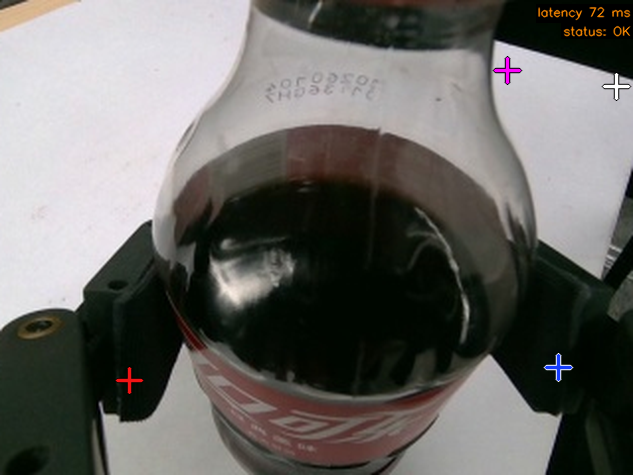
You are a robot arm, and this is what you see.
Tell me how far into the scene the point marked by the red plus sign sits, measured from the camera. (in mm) around 75 mm
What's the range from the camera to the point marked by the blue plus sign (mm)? around 81 mm
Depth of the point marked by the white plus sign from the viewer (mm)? around 366 mm
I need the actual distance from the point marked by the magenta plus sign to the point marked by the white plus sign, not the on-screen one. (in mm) around 88 mm
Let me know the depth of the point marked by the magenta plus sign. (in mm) around 369 mm
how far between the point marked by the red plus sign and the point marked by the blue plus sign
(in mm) around 78 mm
